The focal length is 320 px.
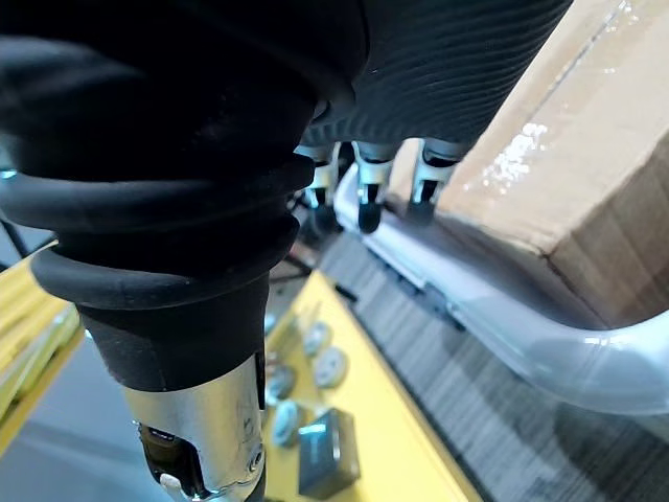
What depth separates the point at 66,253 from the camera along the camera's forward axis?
2.21 inches

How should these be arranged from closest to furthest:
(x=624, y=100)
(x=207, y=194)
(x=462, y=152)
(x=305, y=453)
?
(x=207, y=194) → (x=462, y=152) → (x=624, y=100) → (x=305, y=453)

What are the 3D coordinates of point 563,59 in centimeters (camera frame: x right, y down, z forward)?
(13.2, -11.5, 17.7)

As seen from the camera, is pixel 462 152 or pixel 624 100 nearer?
pixel 462 152

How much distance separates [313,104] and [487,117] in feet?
0.174

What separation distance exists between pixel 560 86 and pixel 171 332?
0.722ft

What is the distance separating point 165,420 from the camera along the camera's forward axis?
0.236ft

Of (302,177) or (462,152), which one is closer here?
(302,177)

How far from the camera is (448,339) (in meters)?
0.740

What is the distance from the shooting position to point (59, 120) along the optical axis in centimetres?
4.4

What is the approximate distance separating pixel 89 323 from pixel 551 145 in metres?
0.201

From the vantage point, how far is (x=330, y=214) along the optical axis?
138 millimetres

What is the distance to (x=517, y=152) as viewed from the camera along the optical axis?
0.173m

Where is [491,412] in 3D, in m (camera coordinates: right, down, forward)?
(0.303, 0.275, 0.590)

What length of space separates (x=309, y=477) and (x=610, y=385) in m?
0.552

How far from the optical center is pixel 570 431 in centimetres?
49.0

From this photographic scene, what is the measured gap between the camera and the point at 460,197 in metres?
0.188

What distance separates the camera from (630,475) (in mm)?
414

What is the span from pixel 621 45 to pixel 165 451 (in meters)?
0.253

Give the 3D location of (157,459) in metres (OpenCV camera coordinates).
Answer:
(-0.041, 0.047, 0.076)

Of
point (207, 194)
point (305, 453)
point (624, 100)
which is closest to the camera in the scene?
point (207, 194)

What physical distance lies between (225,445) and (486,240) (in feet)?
0.504

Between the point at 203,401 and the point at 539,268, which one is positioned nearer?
the point at 203,401
